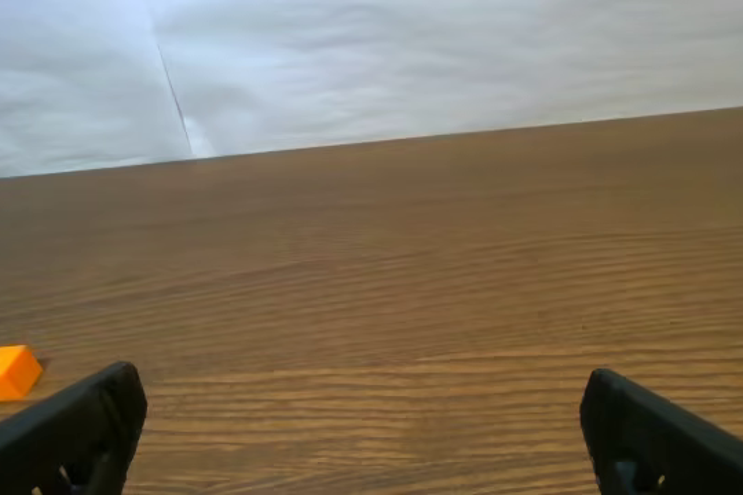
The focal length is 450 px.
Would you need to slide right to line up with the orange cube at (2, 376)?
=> no
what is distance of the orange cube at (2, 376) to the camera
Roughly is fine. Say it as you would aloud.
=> thirty centimetres
